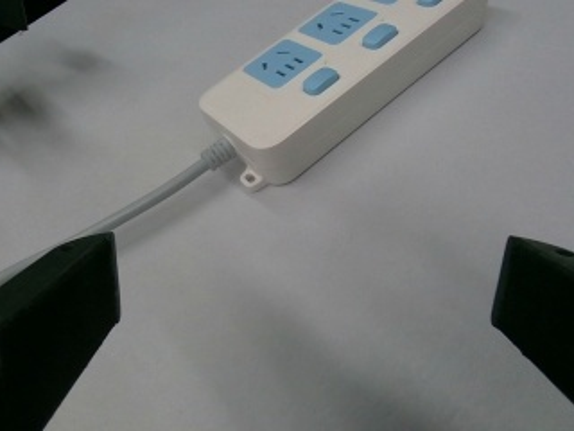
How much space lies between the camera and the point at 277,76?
0.687ft

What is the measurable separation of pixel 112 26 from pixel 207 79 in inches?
7.65

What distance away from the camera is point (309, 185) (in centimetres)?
19.9

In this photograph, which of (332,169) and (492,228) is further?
(332,169)

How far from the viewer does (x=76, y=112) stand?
1.010ft

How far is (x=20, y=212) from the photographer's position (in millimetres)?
250

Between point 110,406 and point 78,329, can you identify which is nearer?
point 78,329

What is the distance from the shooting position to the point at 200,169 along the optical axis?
0.20 metres

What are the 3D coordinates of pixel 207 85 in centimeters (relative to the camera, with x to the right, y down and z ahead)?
(-5.8, -9.4, 27.8)

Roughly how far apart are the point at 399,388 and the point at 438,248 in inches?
2.26

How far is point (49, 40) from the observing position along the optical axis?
0.42 meters

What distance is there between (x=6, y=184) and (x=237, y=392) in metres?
0.24

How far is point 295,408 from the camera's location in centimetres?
14.0

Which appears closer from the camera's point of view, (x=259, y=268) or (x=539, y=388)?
(x=539, y=388)

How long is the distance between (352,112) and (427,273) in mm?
90

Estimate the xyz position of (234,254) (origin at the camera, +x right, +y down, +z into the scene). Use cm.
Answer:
(-2.6, 1.8, 18.6)

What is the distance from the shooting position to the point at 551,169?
169 mm
